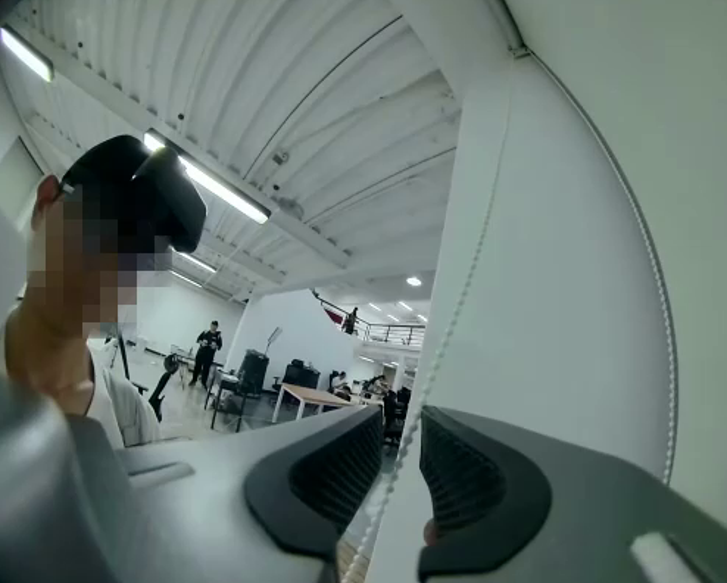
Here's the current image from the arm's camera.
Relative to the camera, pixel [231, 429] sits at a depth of 2.612 metres.
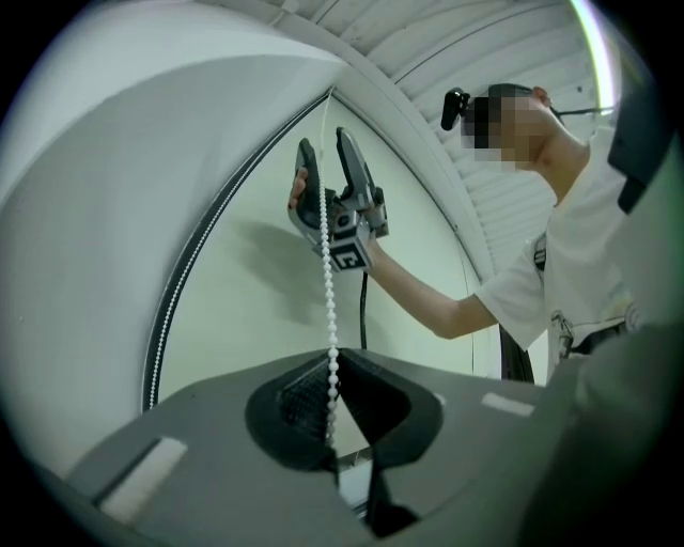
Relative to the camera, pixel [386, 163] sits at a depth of 0.727 metres.
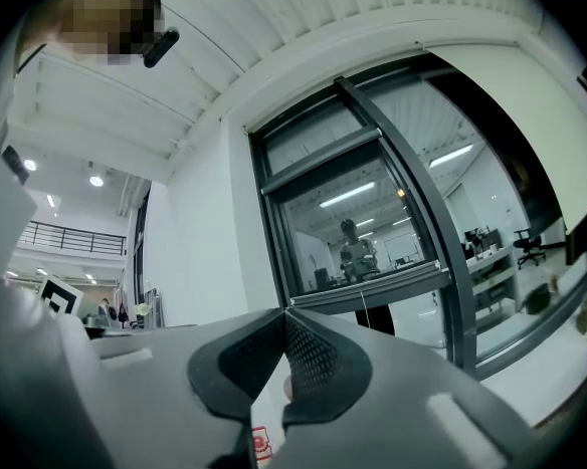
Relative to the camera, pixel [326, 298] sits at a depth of 0.667 metres.
